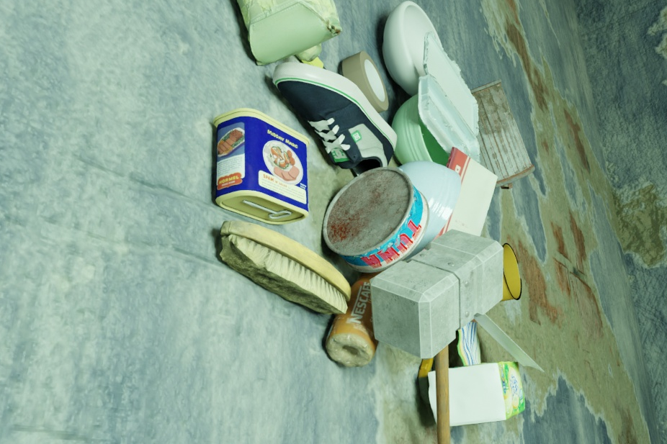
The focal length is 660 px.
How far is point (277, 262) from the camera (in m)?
0.681
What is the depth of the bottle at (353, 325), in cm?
82.1
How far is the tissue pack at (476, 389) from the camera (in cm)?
97.6
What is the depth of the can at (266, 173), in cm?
70.8
